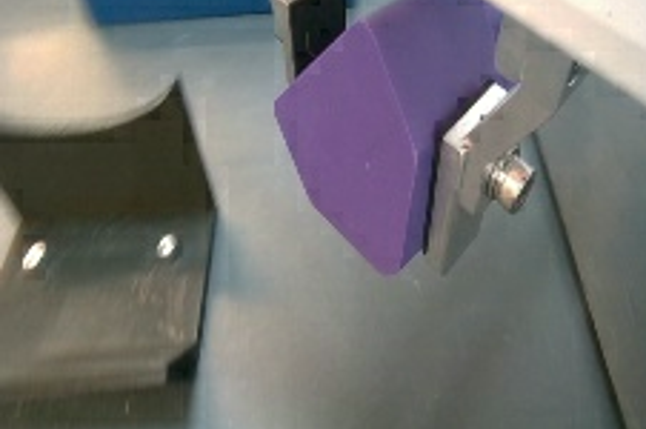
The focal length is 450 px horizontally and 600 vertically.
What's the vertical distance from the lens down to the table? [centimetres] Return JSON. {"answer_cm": 20.6}
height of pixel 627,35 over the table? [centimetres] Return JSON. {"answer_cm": 17.1}
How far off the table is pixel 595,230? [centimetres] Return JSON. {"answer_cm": 1.9}
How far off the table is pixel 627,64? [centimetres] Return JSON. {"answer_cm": 16.9}
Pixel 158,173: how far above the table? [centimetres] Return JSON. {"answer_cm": 3.3}
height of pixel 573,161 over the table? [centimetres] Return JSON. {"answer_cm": 1.9}
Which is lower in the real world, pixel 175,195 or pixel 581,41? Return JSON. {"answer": "pixel 175,195"}
